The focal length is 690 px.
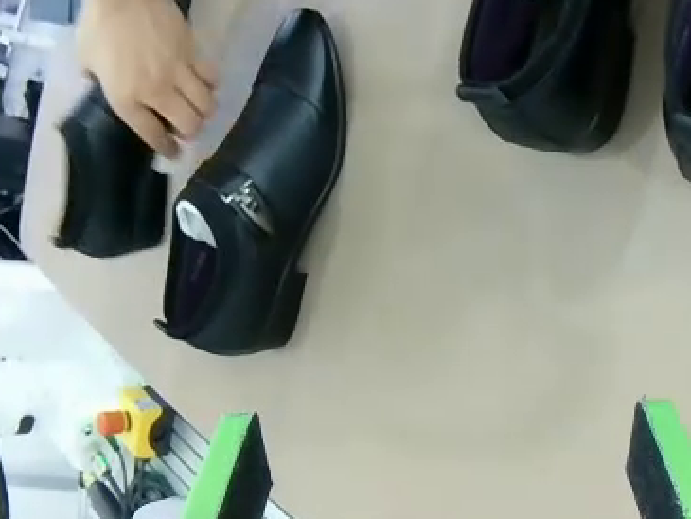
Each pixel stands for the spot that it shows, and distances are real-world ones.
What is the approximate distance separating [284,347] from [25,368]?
613 mm

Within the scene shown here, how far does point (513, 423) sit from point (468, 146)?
178mm

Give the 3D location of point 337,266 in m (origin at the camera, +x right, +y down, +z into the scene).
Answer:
(-0.006, 0.005, 0.519)

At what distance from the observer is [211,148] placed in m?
0.657

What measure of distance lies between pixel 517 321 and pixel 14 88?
4101 mm

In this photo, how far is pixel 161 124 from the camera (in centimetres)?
52.2

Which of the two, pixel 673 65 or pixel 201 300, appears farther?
pixel 201 300

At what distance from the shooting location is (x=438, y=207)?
45.0 cm

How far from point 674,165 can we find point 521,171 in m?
0.099

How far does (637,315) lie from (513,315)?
8.0 cm

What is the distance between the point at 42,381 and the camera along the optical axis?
0.967 metres

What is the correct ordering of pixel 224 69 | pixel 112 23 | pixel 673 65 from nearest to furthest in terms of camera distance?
pixel 673 65
pixel 112 23
pixel 224 69

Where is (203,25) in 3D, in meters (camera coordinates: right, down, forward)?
(-0.153, -0.241, 0.683)

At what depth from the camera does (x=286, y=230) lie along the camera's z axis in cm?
51.0

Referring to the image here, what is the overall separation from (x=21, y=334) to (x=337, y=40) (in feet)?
5.856

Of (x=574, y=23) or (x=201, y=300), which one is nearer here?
(x=574, y=23)

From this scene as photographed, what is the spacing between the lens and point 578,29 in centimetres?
29.6

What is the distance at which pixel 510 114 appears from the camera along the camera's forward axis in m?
0.316

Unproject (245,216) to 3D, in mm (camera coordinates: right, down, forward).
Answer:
(-73, -30, 491)

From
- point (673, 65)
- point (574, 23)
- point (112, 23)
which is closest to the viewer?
point (673, 65)

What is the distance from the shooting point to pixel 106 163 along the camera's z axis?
0.548m

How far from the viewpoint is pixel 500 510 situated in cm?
40.7
